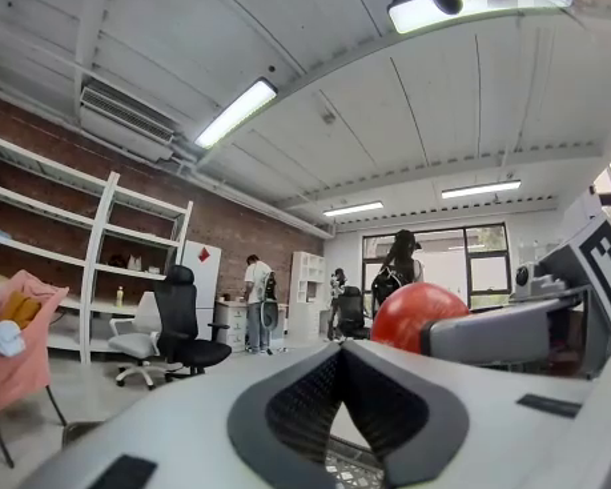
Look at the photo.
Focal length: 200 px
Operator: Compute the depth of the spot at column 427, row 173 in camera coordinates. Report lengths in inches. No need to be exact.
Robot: 89
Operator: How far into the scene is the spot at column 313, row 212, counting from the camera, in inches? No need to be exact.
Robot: 156
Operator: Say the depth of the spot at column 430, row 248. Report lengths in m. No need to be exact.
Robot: 3.56
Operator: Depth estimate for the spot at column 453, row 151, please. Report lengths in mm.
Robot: 1894
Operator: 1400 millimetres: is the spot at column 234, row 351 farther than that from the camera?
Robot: Yes
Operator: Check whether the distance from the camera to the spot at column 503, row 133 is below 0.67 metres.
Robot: No
